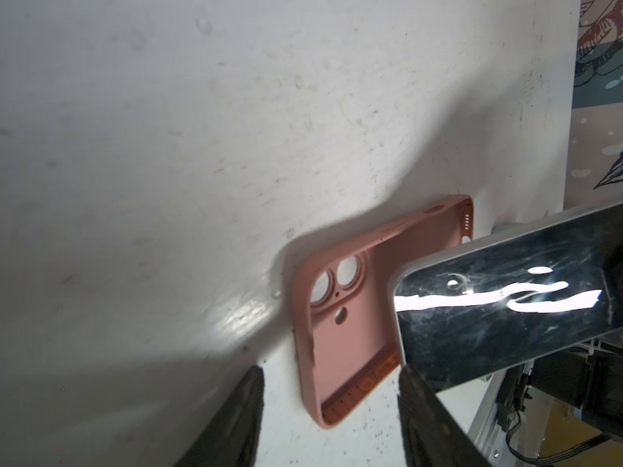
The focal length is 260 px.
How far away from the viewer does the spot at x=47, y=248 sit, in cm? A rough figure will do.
6 cm
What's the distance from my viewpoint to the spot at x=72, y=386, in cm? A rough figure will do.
7 cm
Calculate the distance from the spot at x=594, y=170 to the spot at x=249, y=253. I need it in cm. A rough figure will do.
65 cm
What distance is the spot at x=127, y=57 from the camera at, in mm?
63 mm
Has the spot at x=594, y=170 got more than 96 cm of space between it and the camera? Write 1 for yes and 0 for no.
0
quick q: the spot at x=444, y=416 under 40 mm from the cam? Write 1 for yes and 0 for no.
0
